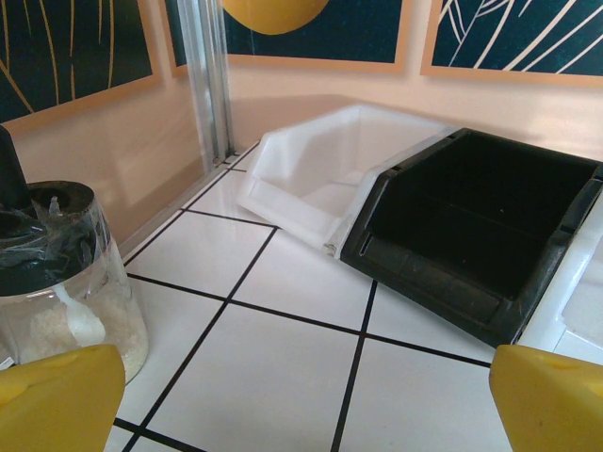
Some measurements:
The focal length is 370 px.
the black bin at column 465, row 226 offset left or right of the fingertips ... 15.3 cm to the right.
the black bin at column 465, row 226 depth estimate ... 34.7 cm.
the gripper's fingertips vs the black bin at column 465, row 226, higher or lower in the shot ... Lower.
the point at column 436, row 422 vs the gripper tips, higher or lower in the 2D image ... Lower.
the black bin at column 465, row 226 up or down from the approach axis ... Down.
